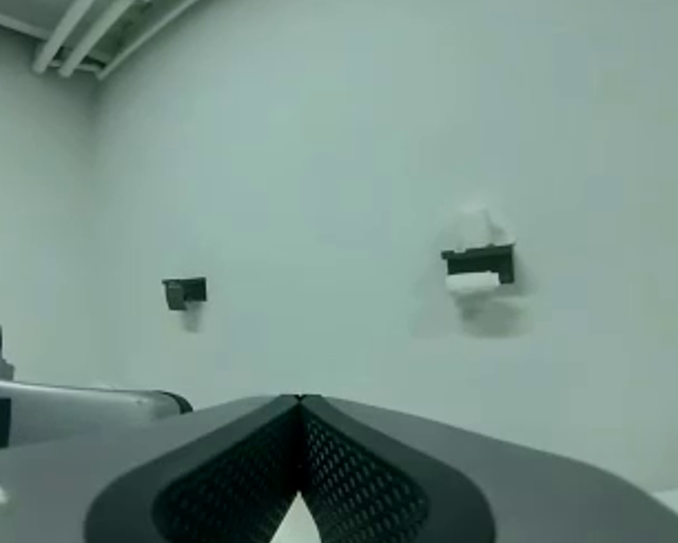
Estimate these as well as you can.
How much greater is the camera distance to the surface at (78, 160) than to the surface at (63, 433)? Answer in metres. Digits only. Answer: 1.615
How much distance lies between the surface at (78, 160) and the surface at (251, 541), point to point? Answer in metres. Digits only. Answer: 2.425
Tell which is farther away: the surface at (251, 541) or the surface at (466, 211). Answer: surface at (466, 211)
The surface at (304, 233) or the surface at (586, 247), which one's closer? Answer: surface at (586, 247)
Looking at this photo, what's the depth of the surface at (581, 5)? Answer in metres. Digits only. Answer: 0.637
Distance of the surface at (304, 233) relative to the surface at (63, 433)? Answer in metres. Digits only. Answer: 1.005
